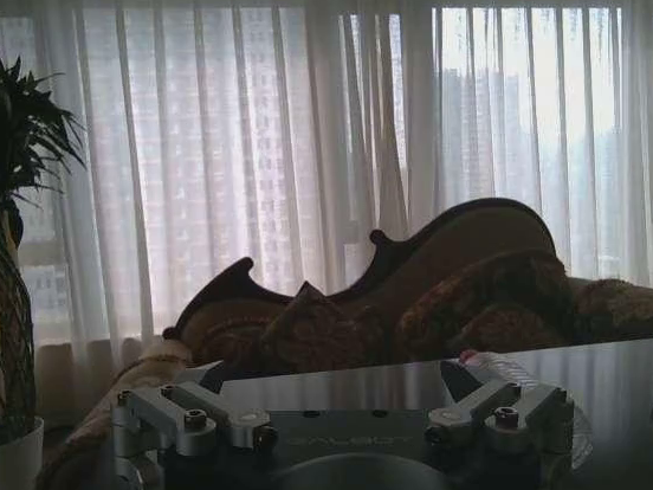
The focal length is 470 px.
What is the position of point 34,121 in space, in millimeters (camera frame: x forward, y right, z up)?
(1737, -1110, 472)

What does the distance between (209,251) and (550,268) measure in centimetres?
159.6

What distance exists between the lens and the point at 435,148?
2.630m

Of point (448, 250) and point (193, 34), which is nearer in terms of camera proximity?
point (448, 250)

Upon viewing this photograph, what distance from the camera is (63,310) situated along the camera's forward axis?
2.357 m

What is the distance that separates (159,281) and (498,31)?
7.595 feet

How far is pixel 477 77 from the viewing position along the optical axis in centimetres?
265.6

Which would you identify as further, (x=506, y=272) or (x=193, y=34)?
(x=193, y=34)

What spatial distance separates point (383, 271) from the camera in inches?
77.31

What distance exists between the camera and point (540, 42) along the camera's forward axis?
2.705 metres

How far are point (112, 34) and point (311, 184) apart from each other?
123.5 cm

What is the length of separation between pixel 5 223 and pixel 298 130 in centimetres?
141.5

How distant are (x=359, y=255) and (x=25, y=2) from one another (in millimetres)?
2077

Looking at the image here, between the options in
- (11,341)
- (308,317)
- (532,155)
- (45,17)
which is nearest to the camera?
(308,317)

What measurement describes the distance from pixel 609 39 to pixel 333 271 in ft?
6.891

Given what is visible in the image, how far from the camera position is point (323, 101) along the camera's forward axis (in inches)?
98.14

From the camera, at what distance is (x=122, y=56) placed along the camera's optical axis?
2.303 meters

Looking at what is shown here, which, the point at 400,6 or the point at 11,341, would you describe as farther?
the point at 400,6

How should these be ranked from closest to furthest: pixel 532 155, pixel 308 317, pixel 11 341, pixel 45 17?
pixel 308 317
pixel 11 341
pixel 45 17
pixel 532 155

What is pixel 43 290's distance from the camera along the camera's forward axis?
7.673 feet

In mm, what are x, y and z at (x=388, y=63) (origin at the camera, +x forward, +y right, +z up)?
(2545, 332, 978)

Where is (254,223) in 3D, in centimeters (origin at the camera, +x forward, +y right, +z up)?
(246.0, -38.0, 11.7)

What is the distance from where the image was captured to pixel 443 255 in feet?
6.371
